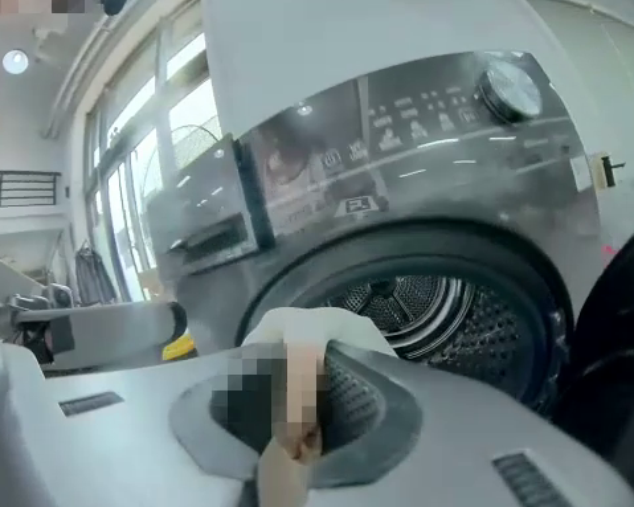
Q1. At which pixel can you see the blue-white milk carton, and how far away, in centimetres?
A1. This image doesn't seem to have a blue-white milk carton in it.

